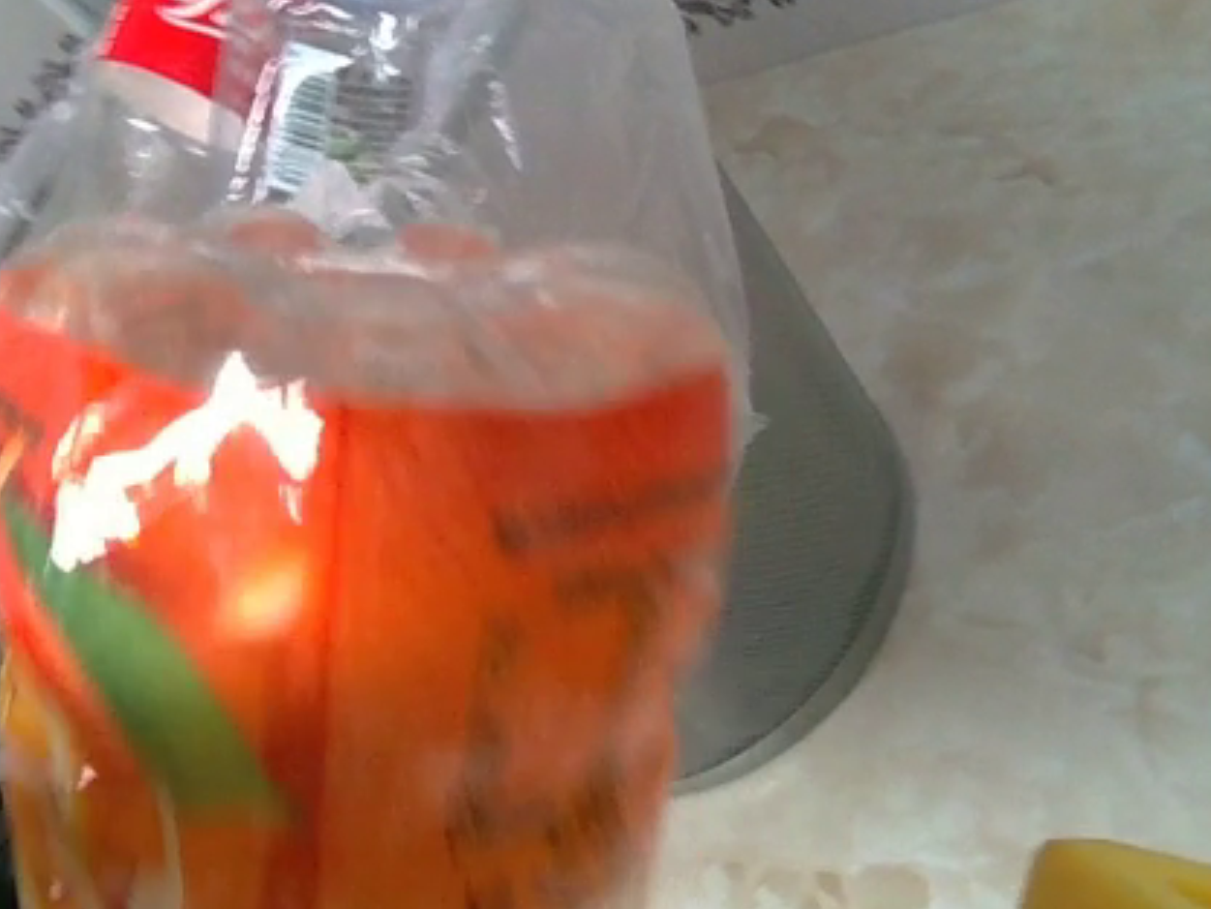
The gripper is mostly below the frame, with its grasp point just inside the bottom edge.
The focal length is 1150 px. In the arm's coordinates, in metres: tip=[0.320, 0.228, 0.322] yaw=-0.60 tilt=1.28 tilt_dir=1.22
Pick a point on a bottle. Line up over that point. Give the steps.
Bottle: pixel (349, 747)
Going straight down, the gripper lands at: (472, 899)
Error right in the image ~ 0.007 m, ignoring height (the point only appears left of the landing spot because of the viewpoint)
Error up in the image ~ 0.002 m
Image right, in the arm's axes = (cos(yaw), sin(yaw)) = (cos(-0.60), sin(-0.60)) = (0.825, -0.565)
Image up, in the arm's axes = (-sin(yaw), cos(yaw)) = (0.565, 0.825)
Move = error right * image right + error up * image up = 0.007 * (0.825, -0.565) + 0.002 * (0.565, 0.825) = (0.007, -0.002) m
New position = tip + move = (0.320, 0.228) + (0.007, -0.002) = (0.327, 0.226) m
Length of the move = sqrt(0.007**2 + (-0.002)**2) = 0.007 m
Lined up already (within 0.02 m)? 0.007 < 0.02, so yes
